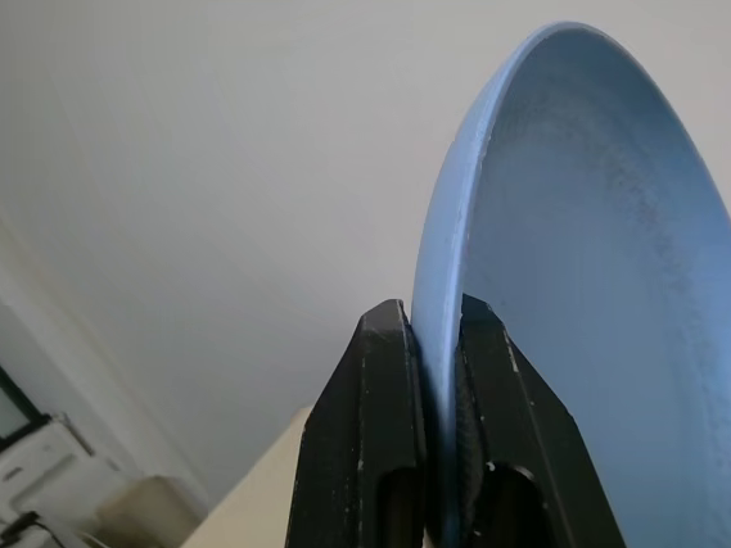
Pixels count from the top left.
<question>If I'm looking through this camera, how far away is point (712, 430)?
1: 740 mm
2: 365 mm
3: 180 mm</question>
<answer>3</answer>
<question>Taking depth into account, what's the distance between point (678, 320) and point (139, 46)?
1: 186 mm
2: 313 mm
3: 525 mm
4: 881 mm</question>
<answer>4</answer>
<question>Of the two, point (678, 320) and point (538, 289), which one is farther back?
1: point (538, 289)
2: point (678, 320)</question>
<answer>2</answer>
